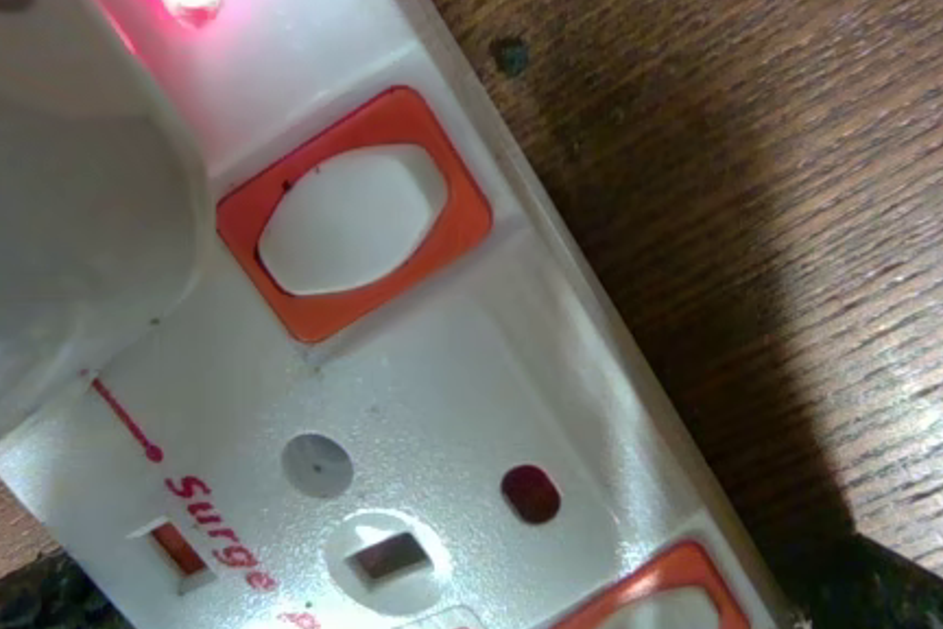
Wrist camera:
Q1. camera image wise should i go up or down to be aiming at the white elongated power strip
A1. Up

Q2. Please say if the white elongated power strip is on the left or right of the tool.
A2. Left

